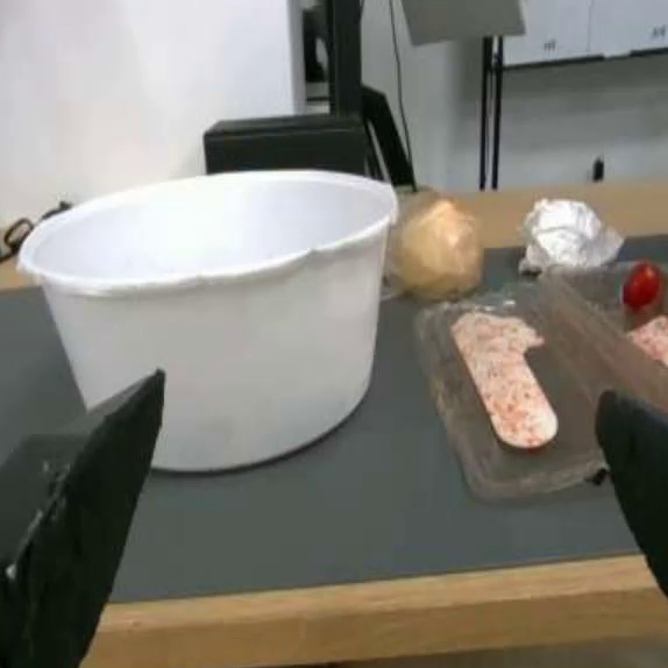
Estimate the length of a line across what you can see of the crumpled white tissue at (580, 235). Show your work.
True span ~ 8.2 cm
Opposite edges: (524, 235), (620, 235)
Apparent span = 620 - 524 = 96 px
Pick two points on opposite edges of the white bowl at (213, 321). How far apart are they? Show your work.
True span ~ 17.5 cm
Opposite edges: (64, 349), (379, 292)
Apparent span = sqrt((379 - 64)**2 + (349 - 292)**2) = 320 px
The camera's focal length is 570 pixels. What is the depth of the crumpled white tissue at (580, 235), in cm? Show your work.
Depth = focal length * true span / apparent span = 570 * 8.2 / 96 = 48.7 cm
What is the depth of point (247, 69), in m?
0.794
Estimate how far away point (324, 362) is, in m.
0.312
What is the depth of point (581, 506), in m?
0.273
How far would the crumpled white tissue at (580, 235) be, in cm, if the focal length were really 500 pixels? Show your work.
Depth = focal length * true span / apparent span = 500 * 8.2 / 96 = 42.7 cm
